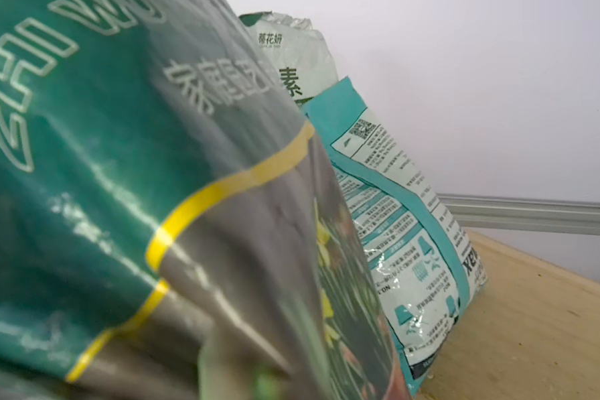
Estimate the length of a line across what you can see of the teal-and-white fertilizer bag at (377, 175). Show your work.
Physical span ≈ 25.7 cm
Edges: (306, 19), (449, 332)
Apparent span = sqrt((449 - 306)^2 + (332 - 19)^2) = 344 px
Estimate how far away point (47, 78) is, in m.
0.07
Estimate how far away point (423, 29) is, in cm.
51.9
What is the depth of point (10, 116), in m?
0.07
